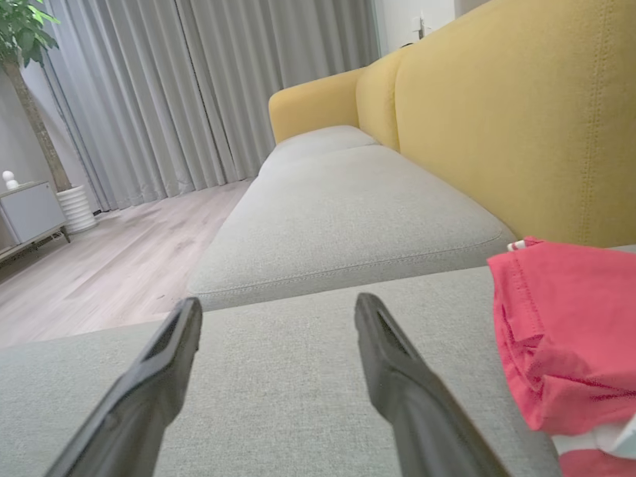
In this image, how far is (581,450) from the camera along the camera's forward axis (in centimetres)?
17.0

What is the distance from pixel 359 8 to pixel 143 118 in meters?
2.097

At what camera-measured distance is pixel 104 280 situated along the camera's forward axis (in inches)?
69.15

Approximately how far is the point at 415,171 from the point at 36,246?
3147 mm

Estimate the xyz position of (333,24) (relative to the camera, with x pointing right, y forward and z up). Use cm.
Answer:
(11.5, 334.5, 176.1)

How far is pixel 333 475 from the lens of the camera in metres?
0.199

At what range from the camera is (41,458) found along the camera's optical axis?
24.0 centimetres

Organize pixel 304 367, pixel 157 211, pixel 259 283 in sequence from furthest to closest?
pixel 157 211, pixel 259 283, pixel 304 367

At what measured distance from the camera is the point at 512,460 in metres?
0.195

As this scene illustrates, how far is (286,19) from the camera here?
331.8 cm

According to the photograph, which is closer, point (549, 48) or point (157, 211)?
point (549, 48)

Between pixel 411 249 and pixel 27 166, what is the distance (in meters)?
3.409

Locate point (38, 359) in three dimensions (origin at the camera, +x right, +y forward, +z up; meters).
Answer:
(-0.332, 0.403, -0.143)

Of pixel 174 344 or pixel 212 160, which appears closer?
pixel 174 344

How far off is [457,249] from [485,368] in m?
0.337

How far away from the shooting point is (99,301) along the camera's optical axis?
1.516m

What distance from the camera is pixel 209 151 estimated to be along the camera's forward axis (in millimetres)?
3619
